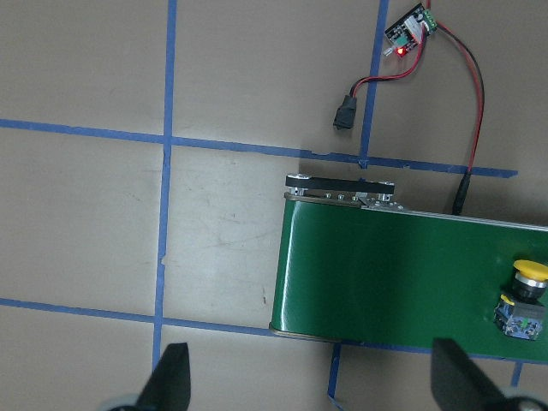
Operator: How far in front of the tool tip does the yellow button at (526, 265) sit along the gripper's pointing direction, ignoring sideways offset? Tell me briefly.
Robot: Approximately 25.7 centimeters.
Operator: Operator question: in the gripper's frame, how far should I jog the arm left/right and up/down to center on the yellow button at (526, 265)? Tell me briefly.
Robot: You'd move 24.9 centimeters right and 3.3 centimeters down.
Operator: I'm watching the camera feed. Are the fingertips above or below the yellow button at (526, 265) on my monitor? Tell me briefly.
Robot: The fingertips appear below the yellow button at (526, 265) in the camera image.
